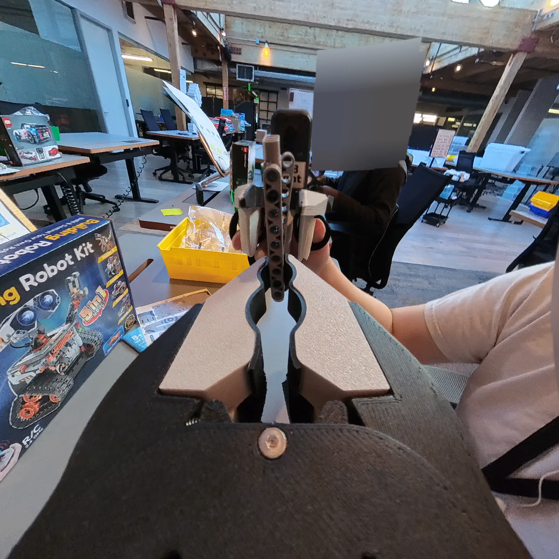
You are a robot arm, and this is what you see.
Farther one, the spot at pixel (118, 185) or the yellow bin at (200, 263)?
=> the spot at pixel (118, 185)
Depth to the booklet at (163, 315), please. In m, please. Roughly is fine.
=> around 0.52 metres
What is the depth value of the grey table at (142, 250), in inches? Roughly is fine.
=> around 29 inches
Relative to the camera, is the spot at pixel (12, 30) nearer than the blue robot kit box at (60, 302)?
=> no
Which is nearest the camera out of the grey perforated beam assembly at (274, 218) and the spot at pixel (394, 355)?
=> the spot at pixel (394, 355)
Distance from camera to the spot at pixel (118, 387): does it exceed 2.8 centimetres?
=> yes
